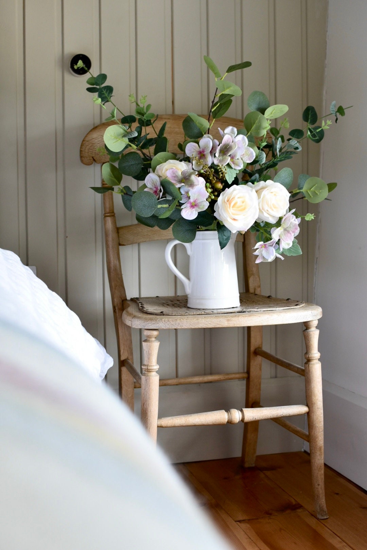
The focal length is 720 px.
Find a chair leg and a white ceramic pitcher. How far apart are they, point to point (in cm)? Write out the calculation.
Chair leg: pixel (314, 416), depth ≈ 150.2 cm
White ceramic pitcher: pixel (208, 272), depth ≈ 147.3 cm
Difference across the image ≈ 37.6 cm
Depth difference = 150.2 - 147.3 = 2.9 cm
Distance = √(difference across the image² + depth difference²) = √(37.6² + 2.9²) = 37.7 cm
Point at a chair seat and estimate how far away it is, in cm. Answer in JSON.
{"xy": [213, 317], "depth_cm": 138.8}
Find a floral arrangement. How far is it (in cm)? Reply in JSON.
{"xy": [214, 168], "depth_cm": 141.4}
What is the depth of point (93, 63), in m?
1.710
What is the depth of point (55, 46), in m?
1.683
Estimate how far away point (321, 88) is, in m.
1.867
